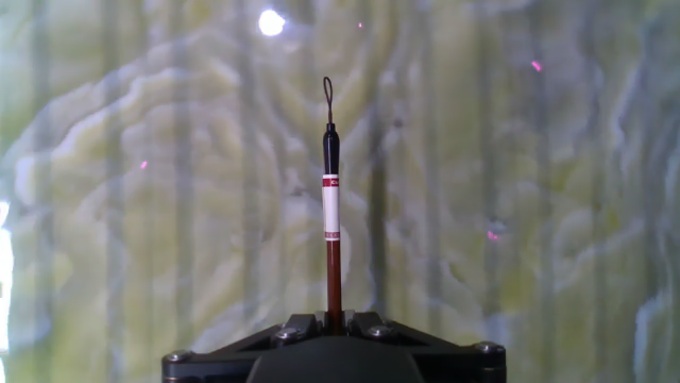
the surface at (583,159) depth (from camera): 13.2 inches
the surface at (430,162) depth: 12.6 inches
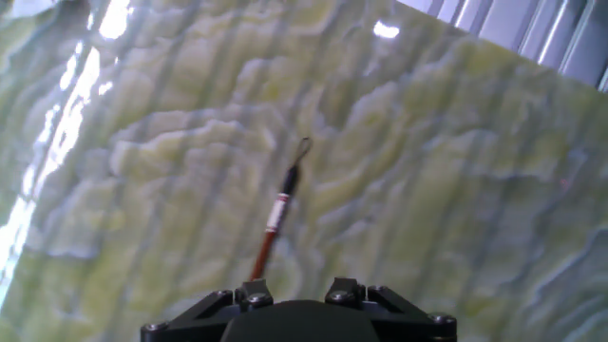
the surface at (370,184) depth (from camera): 15.1 inches
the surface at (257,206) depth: 15.2 inches
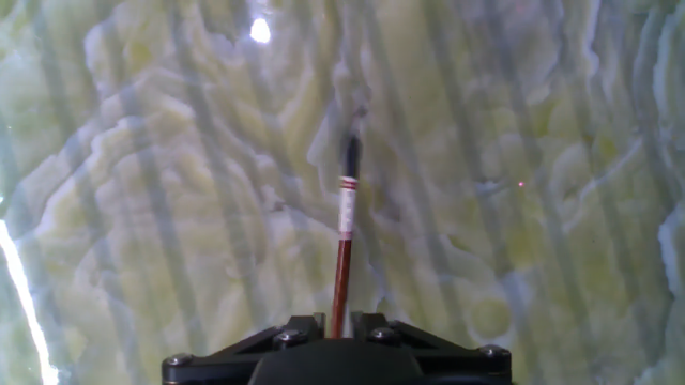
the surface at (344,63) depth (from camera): 12.2 inches
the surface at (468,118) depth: 12.4 inches
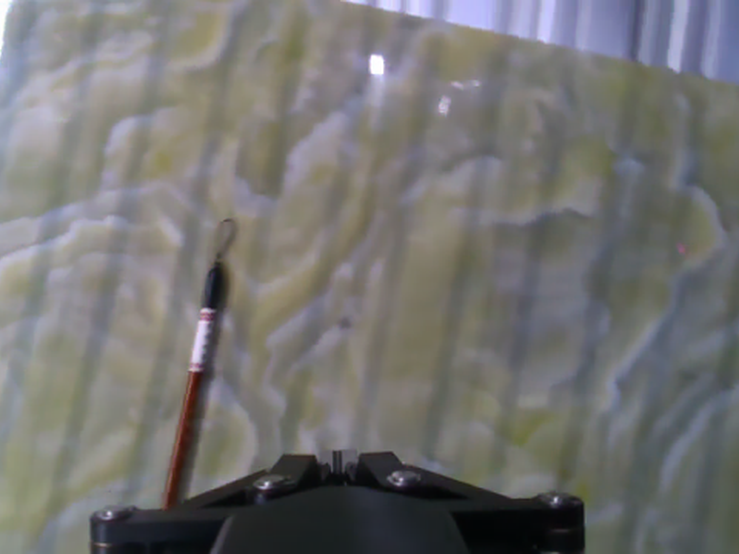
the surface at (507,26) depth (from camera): 16.5 inches
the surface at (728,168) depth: 16.5 inches
